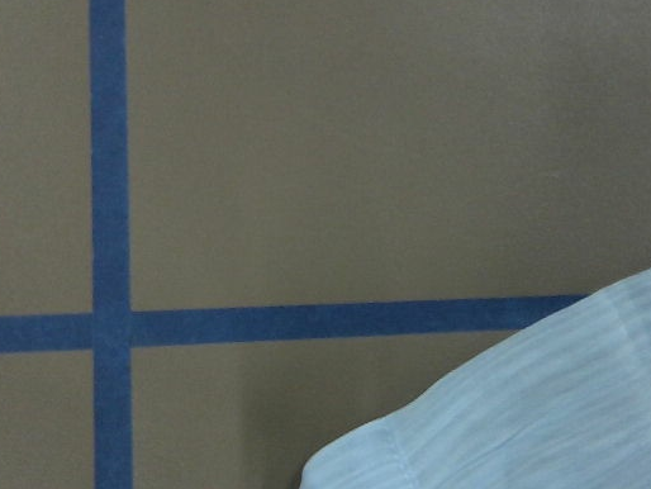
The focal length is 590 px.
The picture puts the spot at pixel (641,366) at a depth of 181 millimeters.
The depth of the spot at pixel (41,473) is 155 millimeters.
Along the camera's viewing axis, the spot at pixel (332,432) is 168 millimeters out.
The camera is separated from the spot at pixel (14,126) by 165 millimeters.
